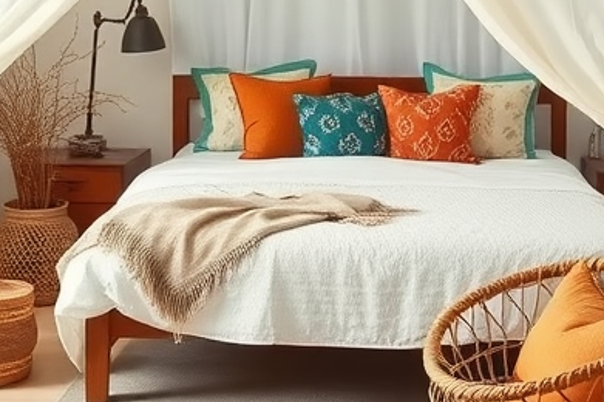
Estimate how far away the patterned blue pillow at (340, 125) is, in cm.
544.5
